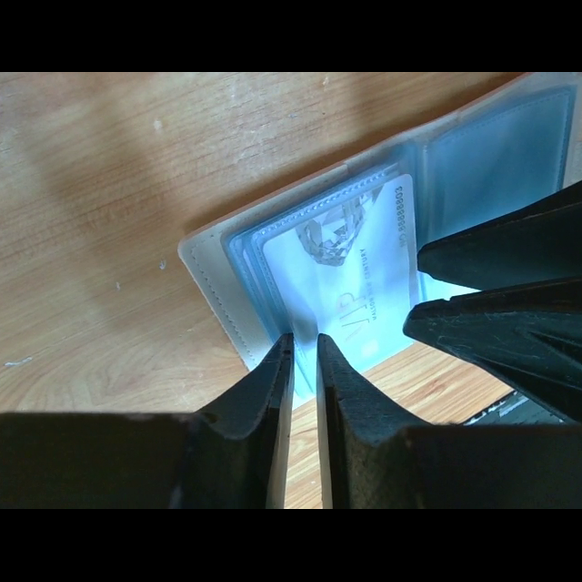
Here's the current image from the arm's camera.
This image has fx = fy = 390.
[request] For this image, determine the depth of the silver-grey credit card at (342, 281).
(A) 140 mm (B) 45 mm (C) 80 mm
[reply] A
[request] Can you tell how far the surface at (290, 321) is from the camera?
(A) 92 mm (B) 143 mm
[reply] B
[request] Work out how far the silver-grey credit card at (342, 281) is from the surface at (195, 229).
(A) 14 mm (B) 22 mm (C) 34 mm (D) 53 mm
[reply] D
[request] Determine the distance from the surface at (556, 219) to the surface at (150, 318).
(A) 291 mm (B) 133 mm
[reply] B
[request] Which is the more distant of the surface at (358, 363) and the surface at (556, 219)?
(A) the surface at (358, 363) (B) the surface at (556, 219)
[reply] A
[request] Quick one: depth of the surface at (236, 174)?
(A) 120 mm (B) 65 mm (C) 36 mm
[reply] A
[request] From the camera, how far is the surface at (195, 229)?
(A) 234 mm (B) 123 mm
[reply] B
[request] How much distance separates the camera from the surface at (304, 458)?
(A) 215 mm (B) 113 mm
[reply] A
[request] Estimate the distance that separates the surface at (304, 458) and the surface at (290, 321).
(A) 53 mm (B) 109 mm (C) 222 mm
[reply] B
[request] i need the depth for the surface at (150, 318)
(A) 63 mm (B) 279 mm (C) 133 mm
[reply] C
